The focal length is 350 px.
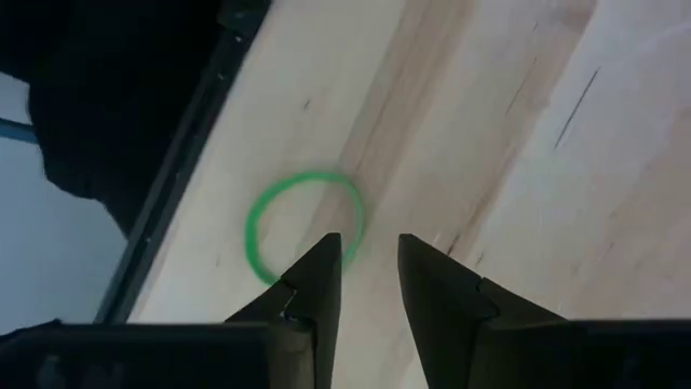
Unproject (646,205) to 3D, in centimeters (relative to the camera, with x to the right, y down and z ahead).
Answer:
(11.8, 0.5, 13.5)

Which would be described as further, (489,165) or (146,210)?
(146,210)

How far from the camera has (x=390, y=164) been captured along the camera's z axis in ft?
0.529

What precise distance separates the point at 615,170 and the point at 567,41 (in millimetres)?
56

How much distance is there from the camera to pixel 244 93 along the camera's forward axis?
0.597 feet

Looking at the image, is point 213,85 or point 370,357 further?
point 213,85

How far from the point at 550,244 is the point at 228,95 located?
167 millimetres

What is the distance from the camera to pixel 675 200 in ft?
0.437

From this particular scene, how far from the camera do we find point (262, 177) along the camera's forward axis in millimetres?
177

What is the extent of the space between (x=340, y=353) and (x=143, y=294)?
114 mm

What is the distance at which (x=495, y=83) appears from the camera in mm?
152

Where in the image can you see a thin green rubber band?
(303, 223)

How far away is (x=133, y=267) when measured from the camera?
194mm

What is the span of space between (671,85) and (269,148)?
170 millimetres

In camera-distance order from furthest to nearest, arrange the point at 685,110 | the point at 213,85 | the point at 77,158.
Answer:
the point at 77,158, the point at 213,85, the point at 685,110

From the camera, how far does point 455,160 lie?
154 millimetres

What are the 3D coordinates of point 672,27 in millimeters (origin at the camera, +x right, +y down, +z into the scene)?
(128, -64, 136)

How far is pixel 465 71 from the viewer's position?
15.5cm
